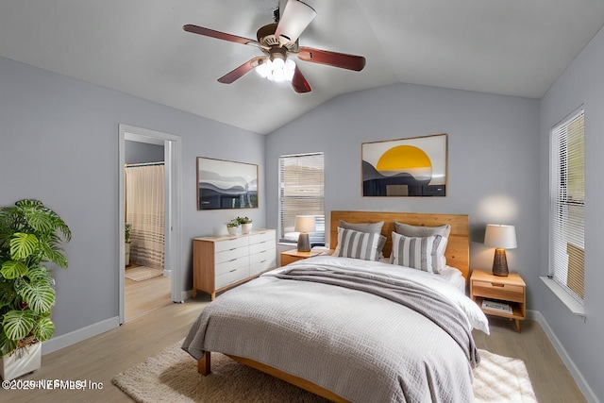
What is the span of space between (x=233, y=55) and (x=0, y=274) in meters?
2.60

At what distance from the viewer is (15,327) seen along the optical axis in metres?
2.03

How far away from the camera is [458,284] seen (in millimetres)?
2836

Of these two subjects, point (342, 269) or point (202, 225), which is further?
point (202, 225)

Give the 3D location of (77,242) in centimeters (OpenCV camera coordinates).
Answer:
(-210, 38, 277)

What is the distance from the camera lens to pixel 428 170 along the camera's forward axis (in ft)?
12.2

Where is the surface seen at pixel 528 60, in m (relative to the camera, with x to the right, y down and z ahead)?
(1.83, -1.13, 2.38)

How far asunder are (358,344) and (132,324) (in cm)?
268

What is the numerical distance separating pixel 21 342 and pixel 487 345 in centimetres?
380

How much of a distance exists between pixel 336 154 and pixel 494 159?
1.99 metres

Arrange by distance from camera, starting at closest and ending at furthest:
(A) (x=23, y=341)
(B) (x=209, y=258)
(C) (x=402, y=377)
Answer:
(C) (x=402, y=377), (A) (x=23, y=341), (B) (x=209, y=258)

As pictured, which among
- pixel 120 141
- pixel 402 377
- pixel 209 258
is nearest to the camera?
pixel 402 377

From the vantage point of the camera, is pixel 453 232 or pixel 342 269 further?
pixel 453 232

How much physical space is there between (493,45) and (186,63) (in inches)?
106

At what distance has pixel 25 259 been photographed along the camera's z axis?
2.21 meters

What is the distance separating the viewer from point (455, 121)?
3553 millimetres

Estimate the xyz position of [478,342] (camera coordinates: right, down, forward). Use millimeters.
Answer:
(1643, 1313, 2764)

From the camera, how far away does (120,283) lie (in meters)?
3.11

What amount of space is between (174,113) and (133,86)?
636 mm

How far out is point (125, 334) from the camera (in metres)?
2.93

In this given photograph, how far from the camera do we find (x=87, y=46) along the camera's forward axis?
7.99 feet

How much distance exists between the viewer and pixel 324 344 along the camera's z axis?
1669 mm

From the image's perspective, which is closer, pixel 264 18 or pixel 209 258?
pixel 264 18
